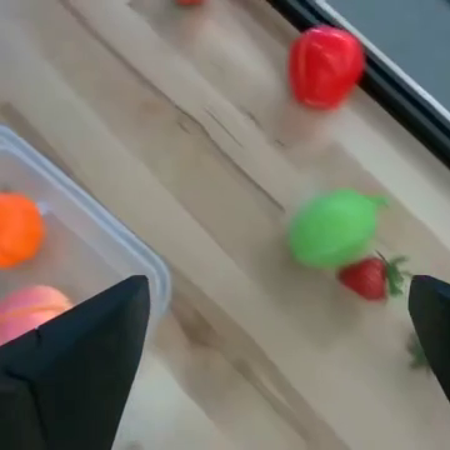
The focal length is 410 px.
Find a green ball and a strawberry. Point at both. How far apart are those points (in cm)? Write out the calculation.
Green ball: at (334, 224), depth ≈ 28.1 cm
Strawberry: at (364, 276), depth ≈ 28.9 cm
Offset across the image ≈ 4.4 cm
Depth offset = 28.9 - 28.1 = 0.8 cm
Distance = √(offset across the image² + depth offset²) = √(4.4² + 0.8²) = 4.5 cm
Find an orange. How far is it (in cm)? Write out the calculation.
Location: (0, 231)
Edges: (1, 193), (1, 268)
Span in pixels = 268 - 193 = 75 px
Actual span ≈ 5.1 cm
Distance = focal length × actual span / span in pixels = 410 × 5.1 / 75 = 27.9 cm
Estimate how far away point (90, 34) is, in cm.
35.2
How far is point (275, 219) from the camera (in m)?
0.322
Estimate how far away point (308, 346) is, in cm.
30.0
